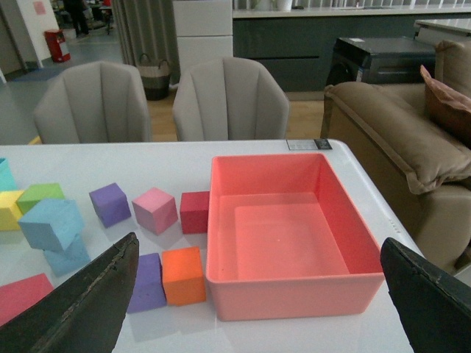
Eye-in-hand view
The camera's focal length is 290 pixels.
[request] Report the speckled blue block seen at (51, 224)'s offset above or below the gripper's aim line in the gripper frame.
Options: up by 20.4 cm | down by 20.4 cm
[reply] down by 20.4 cm
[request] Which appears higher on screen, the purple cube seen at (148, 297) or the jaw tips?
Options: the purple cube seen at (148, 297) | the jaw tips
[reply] the jaw tips
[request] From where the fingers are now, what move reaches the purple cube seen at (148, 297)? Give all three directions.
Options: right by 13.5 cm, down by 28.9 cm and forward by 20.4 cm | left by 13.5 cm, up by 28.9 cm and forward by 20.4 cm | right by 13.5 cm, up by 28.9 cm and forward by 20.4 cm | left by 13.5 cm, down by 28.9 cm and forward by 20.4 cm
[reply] left by 13.5 cm, down by 28.9 cm and forward by 20.4 cm
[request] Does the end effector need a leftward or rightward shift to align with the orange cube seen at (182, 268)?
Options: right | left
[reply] left
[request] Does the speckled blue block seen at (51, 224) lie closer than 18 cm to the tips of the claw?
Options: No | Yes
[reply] No
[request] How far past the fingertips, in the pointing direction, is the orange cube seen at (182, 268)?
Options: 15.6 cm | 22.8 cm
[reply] 22.8 cm
